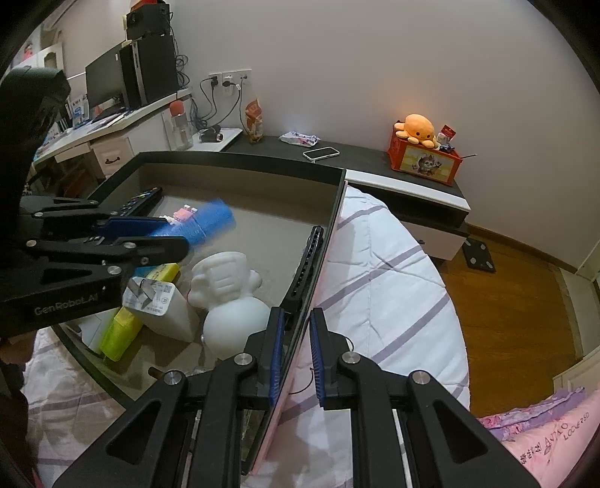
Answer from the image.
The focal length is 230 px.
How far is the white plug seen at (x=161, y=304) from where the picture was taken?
It's roughly 117 mm from the lens.
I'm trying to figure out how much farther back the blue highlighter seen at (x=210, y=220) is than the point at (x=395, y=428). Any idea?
117 mm farther.
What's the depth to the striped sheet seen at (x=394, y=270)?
Maybe 196 mm.
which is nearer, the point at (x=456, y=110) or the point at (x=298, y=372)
The point at (x=298, y=372) sits closer.
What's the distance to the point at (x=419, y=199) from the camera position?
Around 833 mm.
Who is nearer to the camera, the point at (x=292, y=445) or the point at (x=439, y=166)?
The point at (x=292, y=445), by the look of it.
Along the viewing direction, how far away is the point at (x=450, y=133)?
Depth: 845 mm.
